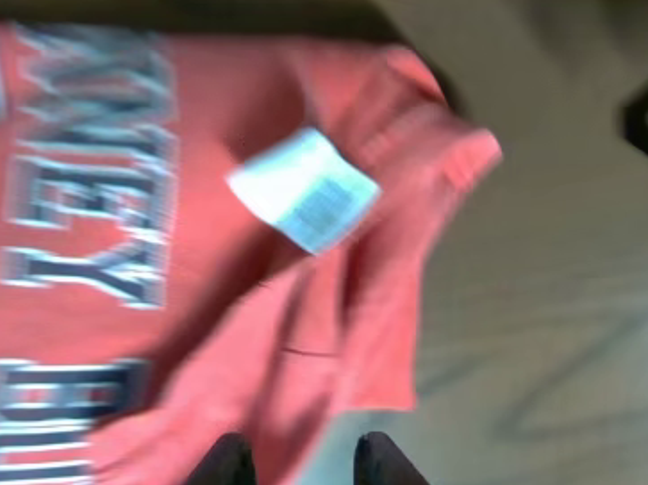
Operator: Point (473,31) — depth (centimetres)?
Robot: About 27.1 cm.
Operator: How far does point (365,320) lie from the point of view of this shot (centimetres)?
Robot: About 21.5 cm.
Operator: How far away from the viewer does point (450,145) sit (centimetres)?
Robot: About 21.5 cm.
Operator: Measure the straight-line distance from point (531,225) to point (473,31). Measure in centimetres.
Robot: About 9.9 cm.
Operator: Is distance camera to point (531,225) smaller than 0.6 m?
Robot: Yes.
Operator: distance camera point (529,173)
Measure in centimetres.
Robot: About 29.2 cm.
